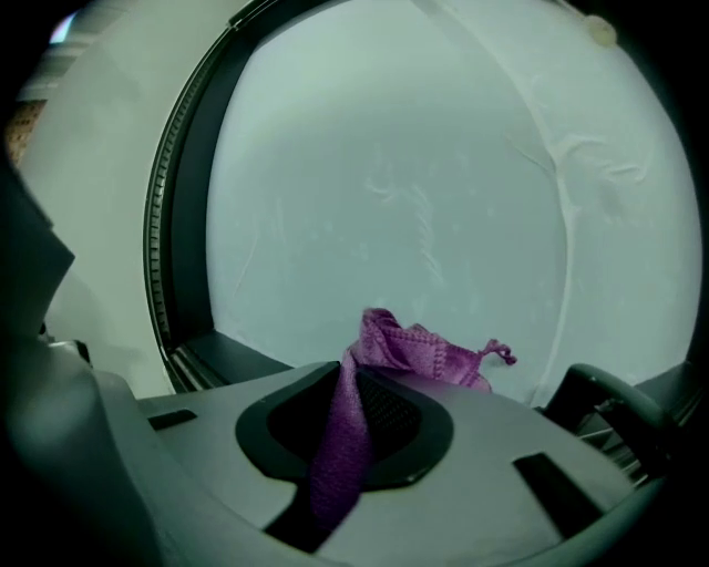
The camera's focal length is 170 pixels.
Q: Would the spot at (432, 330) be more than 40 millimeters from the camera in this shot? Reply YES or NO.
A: YES
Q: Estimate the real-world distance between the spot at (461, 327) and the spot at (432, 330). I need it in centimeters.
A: Approximately 1.8 centimeters
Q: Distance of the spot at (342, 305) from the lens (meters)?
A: Approximately 0.122 meters
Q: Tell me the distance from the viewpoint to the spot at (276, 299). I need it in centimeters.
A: Approximately 15.1 centimeters
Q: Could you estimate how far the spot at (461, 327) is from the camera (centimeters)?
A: Approximately 9.1 centimeters
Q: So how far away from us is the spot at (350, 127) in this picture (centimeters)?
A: Approximately 10.5 centimeters
